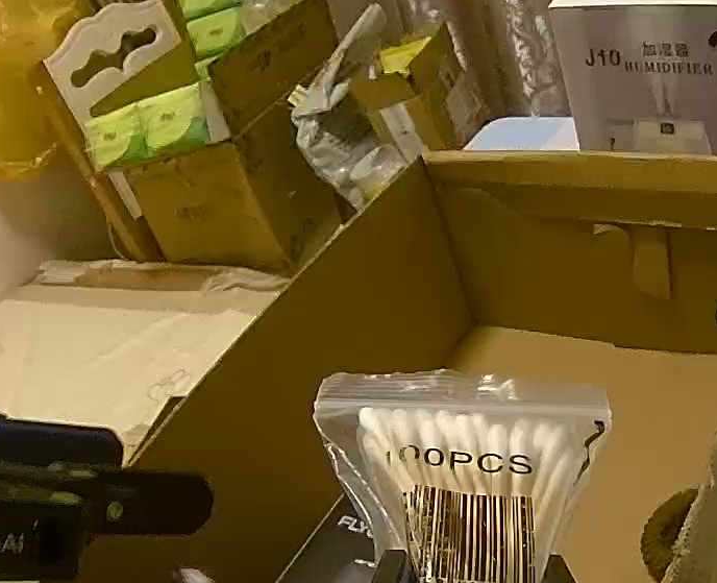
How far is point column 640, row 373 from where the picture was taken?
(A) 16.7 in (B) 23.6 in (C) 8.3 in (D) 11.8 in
A
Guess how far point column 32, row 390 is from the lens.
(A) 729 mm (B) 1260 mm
B
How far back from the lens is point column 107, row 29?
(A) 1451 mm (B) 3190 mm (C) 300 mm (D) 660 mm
A
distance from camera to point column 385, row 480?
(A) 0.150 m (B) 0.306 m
A
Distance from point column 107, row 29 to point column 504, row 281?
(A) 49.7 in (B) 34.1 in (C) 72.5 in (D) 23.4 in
A
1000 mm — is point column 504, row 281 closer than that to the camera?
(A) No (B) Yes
B
